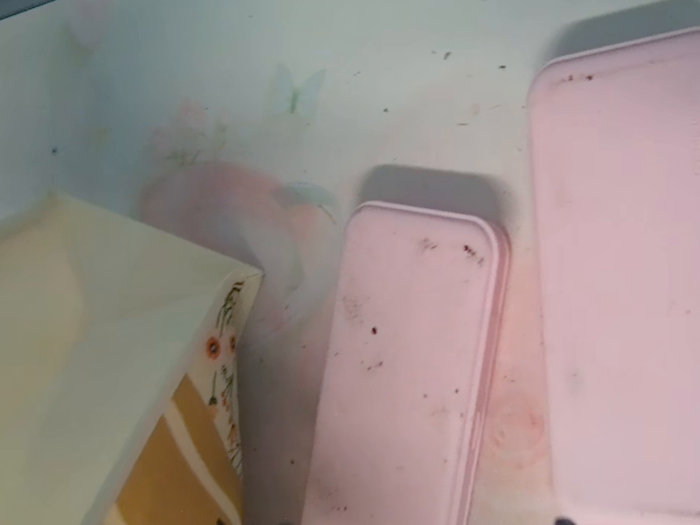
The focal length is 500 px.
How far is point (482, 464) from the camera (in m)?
0.273
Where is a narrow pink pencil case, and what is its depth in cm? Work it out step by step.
Position in the image: (410, 397)
Edge pixels: (319, 405), (483, 431)
Span in the image = sqrt((483 - 319)**2 + (431 - 405)**2) = 166 px
Actual span ~ 9.0 cm
Distance from the camera = focal length * actual span / span in the image = 500 * 9.0 / 166 = 27.1 cm
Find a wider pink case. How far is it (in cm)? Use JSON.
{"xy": [650, 289], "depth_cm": 21.6}
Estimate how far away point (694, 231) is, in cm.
21.1
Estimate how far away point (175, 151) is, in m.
0.378
